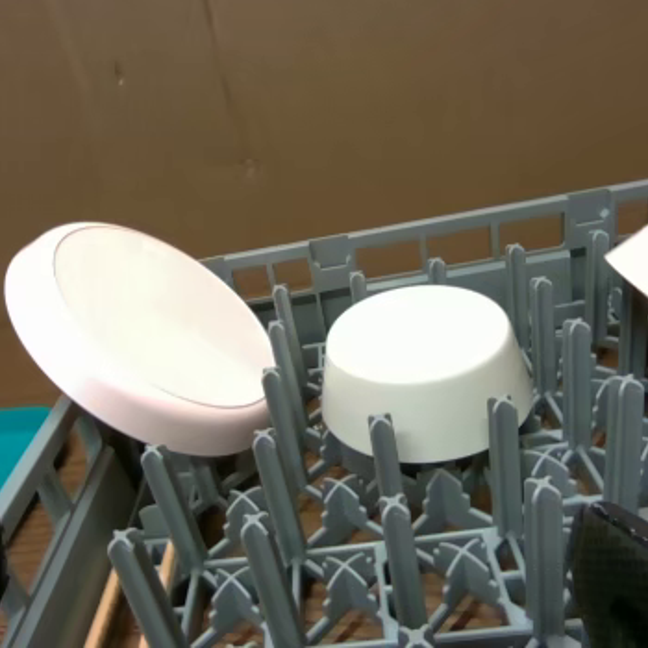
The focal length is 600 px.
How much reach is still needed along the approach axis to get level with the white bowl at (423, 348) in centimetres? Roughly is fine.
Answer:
20 cm.
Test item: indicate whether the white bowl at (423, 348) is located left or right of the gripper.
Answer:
Right.
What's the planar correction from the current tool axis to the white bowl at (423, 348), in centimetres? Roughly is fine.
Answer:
Right 7 cm; down 7 cm.
